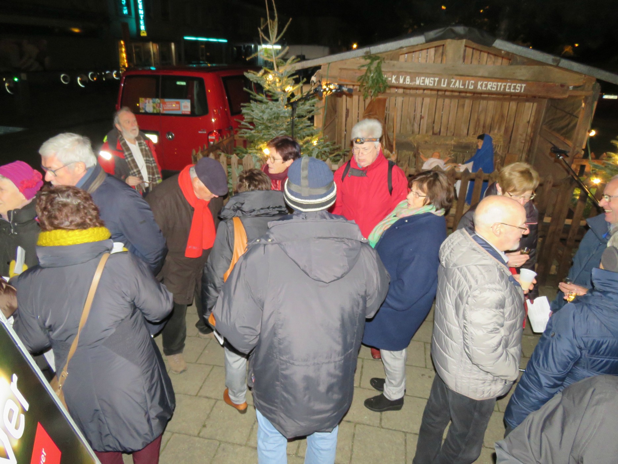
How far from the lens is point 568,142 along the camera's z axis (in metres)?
6.91

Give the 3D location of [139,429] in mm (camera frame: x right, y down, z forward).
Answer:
(-980, 1137, 2169)

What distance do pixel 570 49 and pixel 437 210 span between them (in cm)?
2864

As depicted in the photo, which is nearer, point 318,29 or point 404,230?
point 404,230

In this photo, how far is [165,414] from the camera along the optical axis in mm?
2290

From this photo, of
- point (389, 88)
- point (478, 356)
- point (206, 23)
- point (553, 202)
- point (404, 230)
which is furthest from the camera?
point (206, 23)

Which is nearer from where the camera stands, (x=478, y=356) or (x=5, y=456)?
(x=5, y=456)

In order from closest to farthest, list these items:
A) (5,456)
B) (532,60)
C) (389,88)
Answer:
1. (5,456)
2. (532,60)
3. (389,88)

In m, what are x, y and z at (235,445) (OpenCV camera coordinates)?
(-0.57, 1.65, 2.91)

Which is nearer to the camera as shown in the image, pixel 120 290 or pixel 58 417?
pixel 58 417

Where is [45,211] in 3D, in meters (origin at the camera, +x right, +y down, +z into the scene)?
(-1.36, -0.10, 1.93)

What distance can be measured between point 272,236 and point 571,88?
23.2ft

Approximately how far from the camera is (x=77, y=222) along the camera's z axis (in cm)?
194

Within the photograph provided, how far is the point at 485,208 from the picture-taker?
6.74ft

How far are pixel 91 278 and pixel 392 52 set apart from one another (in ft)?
22.2

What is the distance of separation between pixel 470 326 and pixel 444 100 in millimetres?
7513

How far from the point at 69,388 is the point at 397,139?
313 inches

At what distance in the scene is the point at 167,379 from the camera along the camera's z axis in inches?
96.5

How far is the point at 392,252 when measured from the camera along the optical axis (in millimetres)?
2634

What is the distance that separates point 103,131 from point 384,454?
15.7m

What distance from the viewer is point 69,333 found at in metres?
1.95

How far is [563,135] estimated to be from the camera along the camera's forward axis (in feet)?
23.7

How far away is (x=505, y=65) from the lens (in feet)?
21.5
